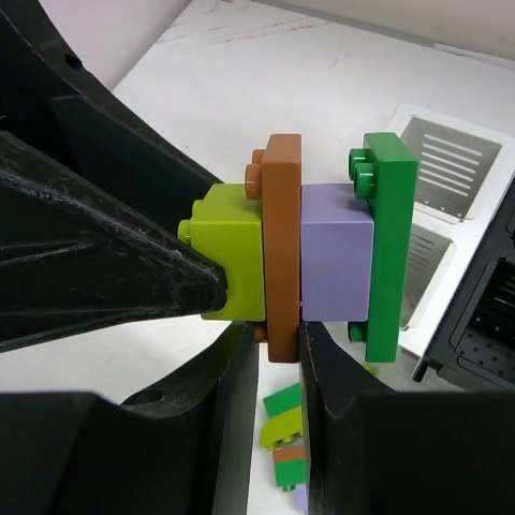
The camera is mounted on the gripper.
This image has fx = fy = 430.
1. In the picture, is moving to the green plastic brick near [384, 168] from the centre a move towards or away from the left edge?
away from
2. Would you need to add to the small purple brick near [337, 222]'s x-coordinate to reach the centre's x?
no
